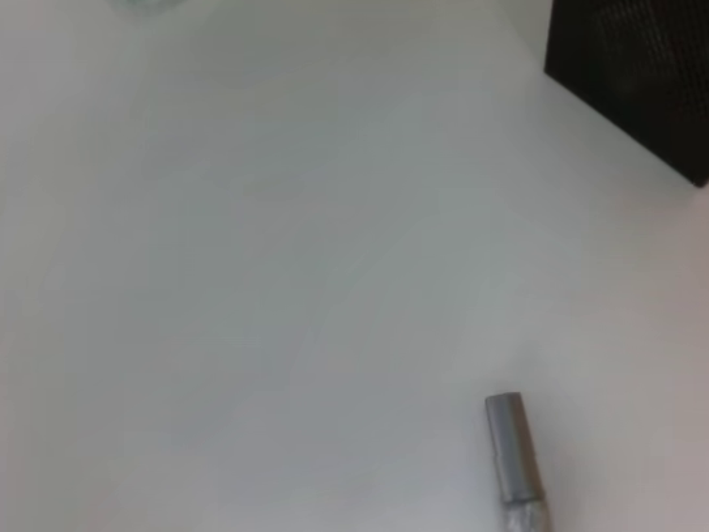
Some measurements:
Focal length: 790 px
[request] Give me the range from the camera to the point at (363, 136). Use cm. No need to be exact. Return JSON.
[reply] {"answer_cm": 30}
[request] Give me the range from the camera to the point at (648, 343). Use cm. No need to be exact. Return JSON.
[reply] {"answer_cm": 26}
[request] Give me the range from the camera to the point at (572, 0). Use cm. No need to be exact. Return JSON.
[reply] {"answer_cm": 24}
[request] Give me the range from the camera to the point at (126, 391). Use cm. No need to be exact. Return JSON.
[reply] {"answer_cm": 28}
